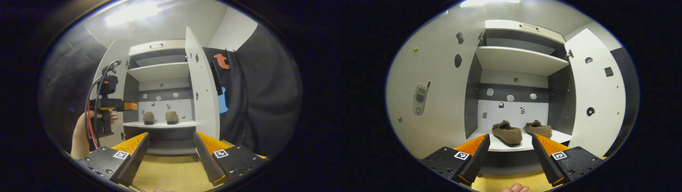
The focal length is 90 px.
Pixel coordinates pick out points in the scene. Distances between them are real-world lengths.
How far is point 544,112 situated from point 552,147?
50.2 cm

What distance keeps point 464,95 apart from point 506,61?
0.315m

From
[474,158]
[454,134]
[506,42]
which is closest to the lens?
[474,158]

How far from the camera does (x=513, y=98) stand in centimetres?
52.7

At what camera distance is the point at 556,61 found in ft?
1.221

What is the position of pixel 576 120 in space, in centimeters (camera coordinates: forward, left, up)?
(30.3, -30.5, -11.8)

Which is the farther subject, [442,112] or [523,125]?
[523,125]

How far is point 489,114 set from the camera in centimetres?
50.3

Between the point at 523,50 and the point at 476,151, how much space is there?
1.366 feet

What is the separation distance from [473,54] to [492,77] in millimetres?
265

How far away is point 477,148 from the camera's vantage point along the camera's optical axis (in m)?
0.091

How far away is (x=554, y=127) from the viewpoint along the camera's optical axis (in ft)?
1.555

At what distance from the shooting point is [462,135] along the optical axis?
0.211 metres

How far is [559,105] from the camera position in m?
0.451

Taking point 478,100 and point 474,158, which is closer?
point 474,158

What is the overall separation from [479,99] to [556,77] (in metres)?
0.521

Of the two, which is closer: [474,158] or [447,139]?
[474,158]

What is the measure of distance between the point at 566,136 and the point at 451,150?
0.449 m

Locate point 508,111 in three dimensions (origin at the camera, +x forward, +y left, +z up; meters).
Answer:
(0.519, 0.016, -0.097)

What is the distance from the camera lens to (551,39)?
35.3cm

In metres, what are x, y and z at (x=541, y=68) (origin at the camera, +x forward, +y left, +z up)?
(0.481, -0.185, 0.207)

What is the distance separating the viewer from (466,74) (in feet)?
0.771

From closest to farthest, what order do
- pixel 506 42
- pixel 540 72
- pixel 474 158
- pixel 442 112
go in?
pixel 474 158, pixel 442 112, pixel 506 42, pixel 540 72
